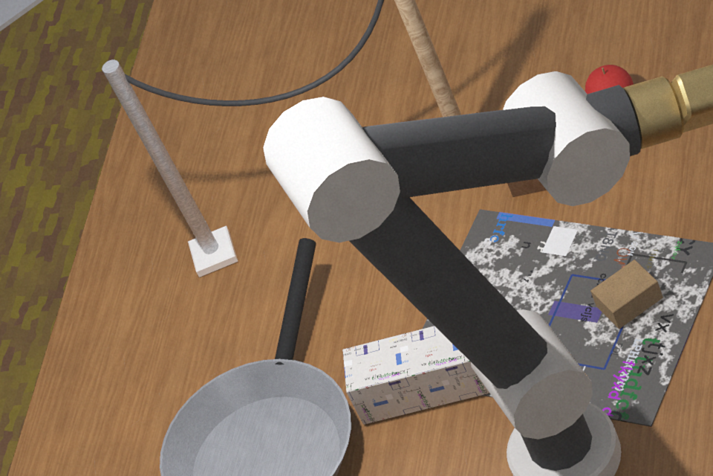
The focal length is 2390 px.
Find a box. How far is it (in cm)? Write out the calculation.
Location: (408, 375)
Endpoints: (403, 334), (422, 409)
Size in the image = √((422 - 403)² + (409 - 334)²) = 77 px
Physical size ≈ 9.2 cm
Depth = focal length · physical size / size in the image = 2390 · 9.2 / 77 = 285.6 cm
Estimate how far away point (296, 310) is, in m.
2.93
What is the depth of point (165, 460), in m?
2.86
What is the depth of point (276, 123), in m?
2.30
